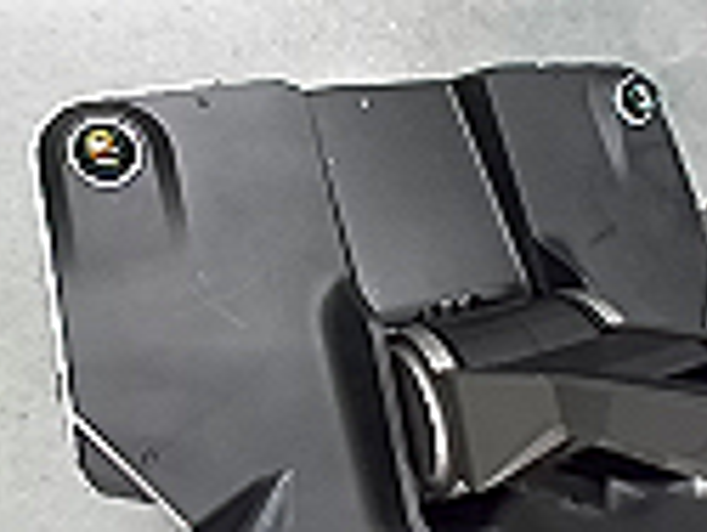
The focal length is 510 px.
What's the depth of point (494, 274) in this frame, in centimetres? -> Somewhere near 51.4 cm.
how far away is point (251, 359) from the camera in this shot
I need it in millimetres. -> Roughly 411 mm from the viewpoint.
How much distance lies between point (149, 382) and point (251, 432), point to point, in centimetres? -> Close to 8.7 cm.
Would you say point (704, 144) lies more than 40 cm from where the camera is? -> yes
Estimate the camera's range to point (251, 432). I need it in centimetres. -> It's about 40.0 cm away.
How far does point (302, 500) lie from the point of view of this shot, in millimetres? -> Estimated at 395 mm.
